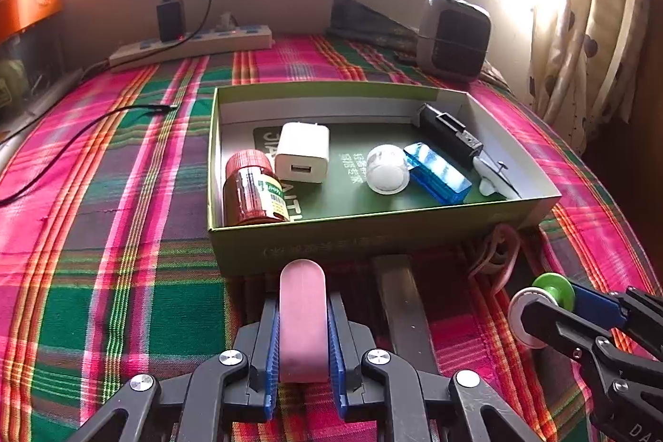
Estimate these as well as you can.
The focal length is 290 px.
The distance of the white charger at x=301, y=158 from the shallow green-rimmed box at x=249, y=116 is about 8.3 cm.
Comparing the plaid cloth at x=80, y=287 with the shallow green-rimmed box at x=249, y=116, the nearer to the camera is the plaid cloth.
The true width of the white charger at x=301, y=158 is 3.2 cm.
